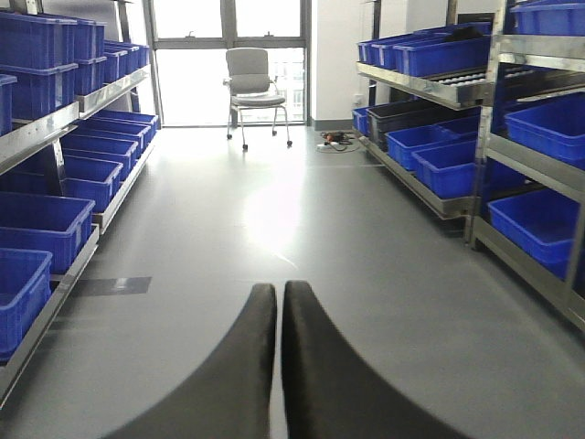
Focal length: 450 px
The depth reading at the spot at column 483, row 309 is 1.72 m.
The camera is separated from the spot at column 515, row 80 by 2.04 m.
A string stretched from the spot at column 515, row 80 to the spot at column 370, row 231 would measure 0.98 m.
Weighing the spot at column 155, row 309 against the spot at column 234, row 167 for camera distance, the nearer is the spot at column 155, row 309.
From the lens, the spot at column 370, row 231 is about 2.39 m away.
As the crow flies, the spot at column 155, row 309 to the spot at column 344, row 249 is 0.93 m.
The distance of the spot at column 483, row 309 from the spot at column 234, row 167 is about 2.30 m.
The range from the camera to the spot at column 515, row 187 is 2.16 m.
